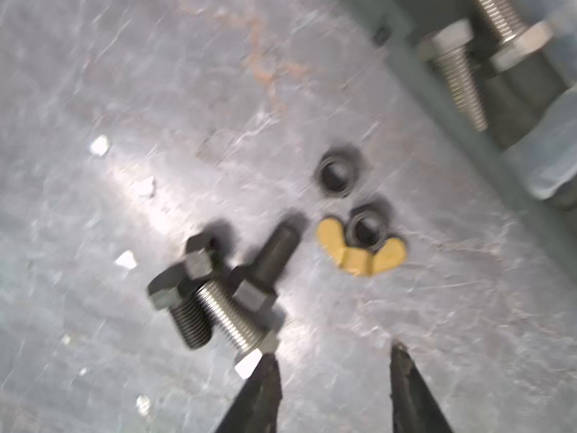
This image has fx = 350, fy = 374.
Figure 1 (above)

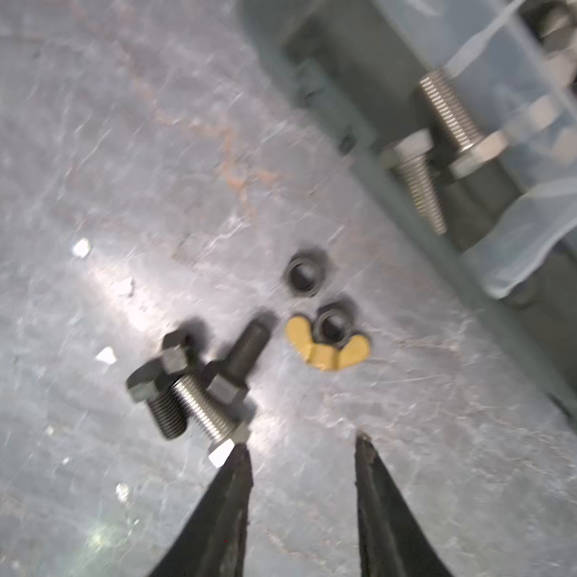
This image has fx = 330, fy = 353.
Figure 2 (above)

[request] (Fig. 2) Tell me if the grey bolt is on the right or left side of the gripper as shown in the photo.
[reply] left
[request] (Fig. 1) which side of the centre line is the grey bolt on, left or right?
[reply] left
